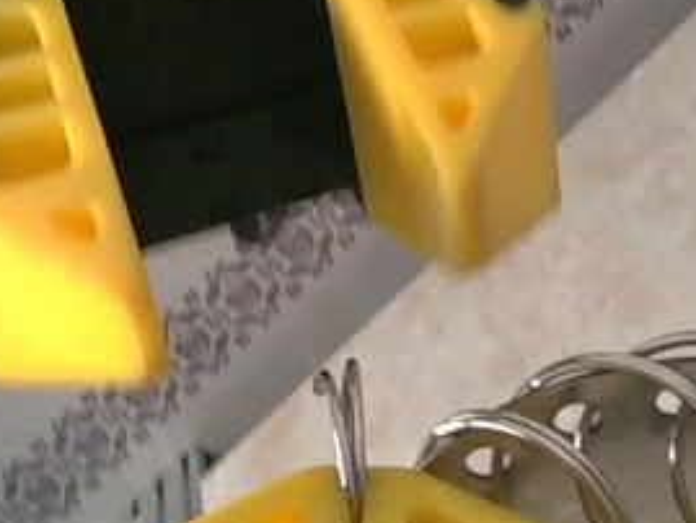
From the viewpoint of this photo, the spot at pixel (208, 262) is 32 inches away.
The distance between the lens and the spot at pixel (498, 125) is 5 inches.
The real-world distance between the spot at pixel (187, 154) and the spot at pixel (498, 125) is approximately 3 inches.
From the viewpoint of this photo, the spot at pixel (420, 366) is 28 inches away.
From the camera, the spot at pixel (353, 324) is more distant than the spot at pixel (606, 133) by 5 inches.
